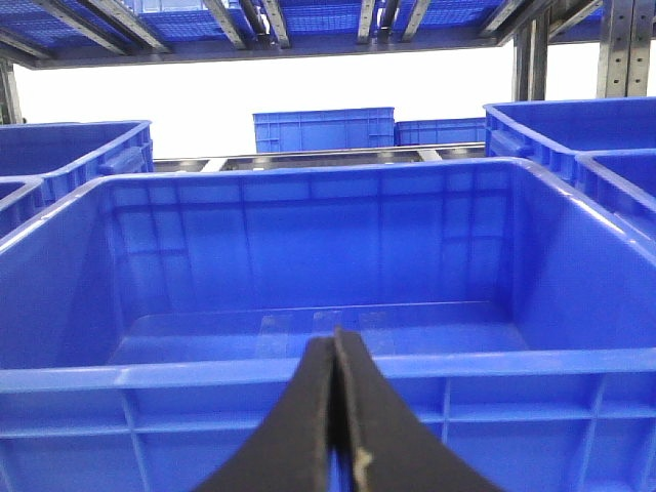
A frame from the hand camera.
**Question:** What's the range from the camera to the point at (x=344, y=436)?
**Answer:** 3.5 inches

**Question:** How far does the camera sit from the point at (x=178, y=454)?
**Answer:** 9.1 inches

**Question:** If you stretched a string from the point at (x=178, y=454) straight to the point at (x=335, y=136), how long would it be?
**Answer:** 55.0 inches

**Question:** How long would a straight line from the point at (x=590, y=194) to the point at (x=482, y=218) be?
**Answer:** 3.9 inches

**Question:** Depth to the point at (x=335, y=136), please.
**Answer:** 61.7 inches

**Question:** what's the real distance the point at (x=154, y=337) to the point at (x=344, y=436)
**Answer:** 18.7 inches

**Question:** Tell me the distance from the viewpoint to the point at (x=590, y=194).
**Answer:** 18.4 inches

